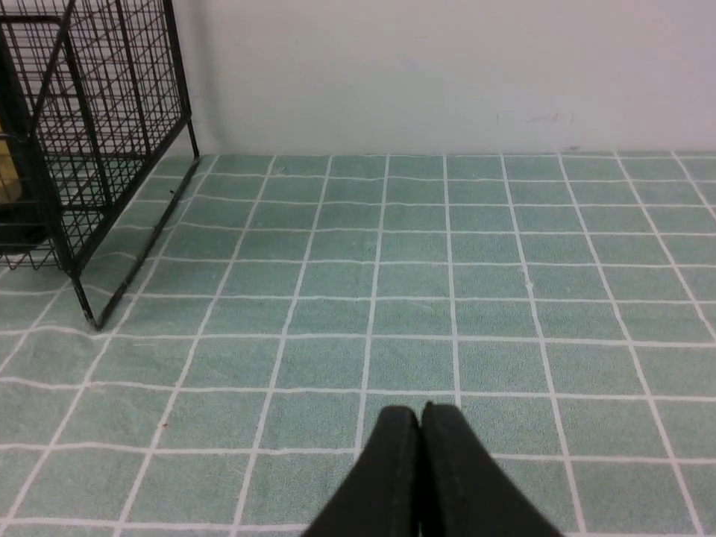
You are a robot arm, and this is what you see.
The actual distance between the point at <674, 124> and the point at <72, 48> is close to 45.7 cm.
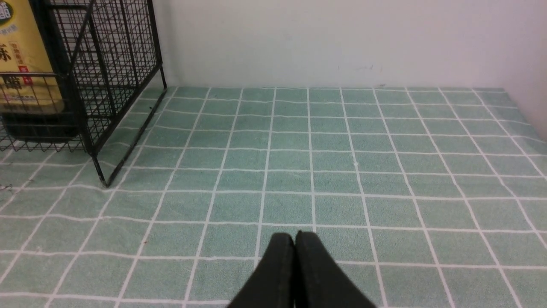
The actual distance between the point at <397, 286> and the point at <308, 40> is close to 36.7 cm.
